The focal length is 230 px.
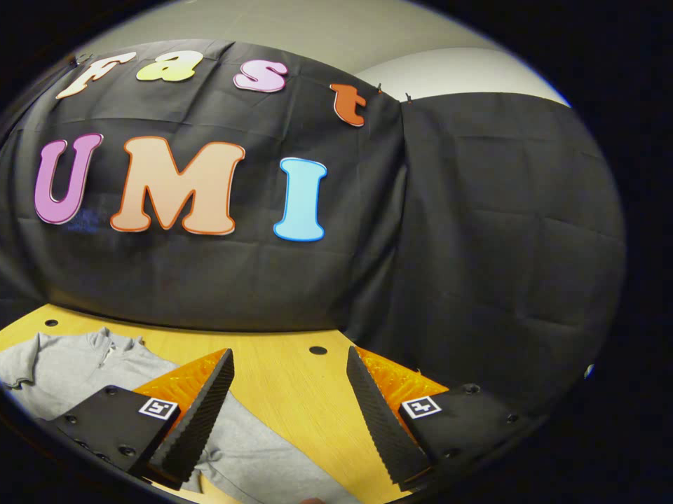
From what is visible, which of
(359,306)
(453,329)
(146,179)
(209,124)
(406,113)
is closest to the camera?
(146,179)

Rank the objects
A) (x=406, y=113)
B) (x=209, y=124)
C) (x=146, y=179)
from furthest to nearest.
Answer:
(x=406, y=113)
(x=209, y=124)
(x=146, y=179)

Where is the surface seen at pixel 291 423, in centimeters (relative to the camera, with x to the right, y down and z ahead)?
(-5.9, 34.6, 28.2)

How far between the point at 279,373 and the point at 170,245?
0.487m

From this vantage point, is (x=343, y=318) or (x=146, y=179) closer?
(x=146, y=179)

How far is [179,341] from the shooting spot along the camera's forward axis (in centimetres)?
46.0

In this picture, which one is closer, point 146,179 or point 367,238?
point 146,179

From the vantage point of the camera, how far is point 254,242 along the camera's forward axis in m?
0.633

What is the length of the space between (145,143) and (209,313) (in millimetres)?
630

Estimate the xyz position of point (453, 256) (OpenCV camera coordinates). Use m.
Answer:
(0.445, 0.016, 0.772)

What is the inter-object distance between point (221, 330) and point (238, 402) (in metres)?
0.345

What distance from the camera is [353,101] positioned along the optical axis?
86.1 cm

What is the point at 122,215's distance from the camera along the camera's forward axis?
1.312 ft

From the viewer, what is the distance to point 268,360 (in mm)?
495

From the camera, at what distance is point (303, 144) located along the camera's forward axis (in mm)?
718

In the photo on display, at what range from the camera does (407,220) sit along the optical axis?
37.11 inches

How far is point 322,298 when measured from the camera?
75.8 cm

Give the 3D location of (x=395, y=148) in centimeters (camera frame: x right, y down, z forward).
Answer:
(31.2, -56.9, 97.1)

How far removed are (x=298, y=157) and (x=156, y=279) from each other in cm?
64.3

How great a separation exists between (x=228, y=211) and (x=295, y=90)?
64.9 cm

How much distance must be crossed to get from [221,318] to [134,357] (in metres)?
0.311

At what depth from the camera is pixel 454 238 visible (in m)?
0.778

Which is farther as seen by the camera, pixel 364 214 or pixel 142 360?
pixel 364 214
